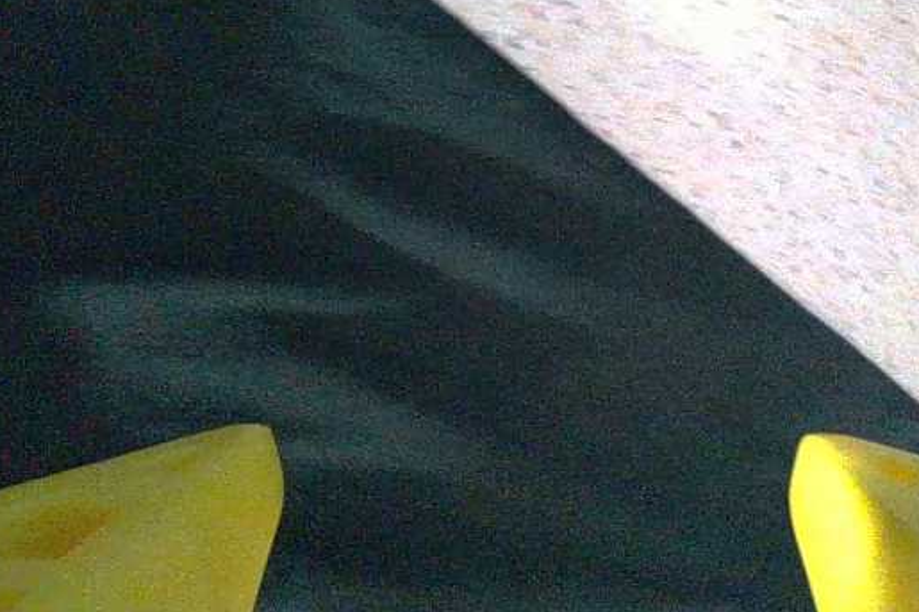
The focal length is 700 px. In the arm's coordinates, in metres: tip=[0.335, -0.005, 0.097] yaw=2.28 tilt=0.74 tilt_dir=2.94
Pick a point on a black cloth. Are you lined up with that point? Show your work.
Black cloth: at (261, 195)
Going straight down, the gripper lands at: (325, 345)
Offset right in the image ≈ -0.015 m
Offset up in the image ≈ 0.035 m
Image right, in the arm's axes = (cos(yaw), sin(yaw)) = (cos(2.28), sin(2.28)) = (-0.651, 0.759)
Image up, in the arm's axes = (-sin(yaw), cos(yaw)) = (-0.759, -0.651)
Move = offset right * image right + offset up * image up = -0.015 * (-0.651, 0.759) + 0.035 * (-0.759, -0.651) = (-0.017, -0.034) m
Goal = tip + move = (0.335, -0.005) + (-0.017, -0.034) = (0.318, -0.039) m
Length of the move = sqrt((-0.017)^2 + (-0.034)^2) = 0.038 m
Lined up (within 0.02 m)? 0.038 >= 0.02, so no
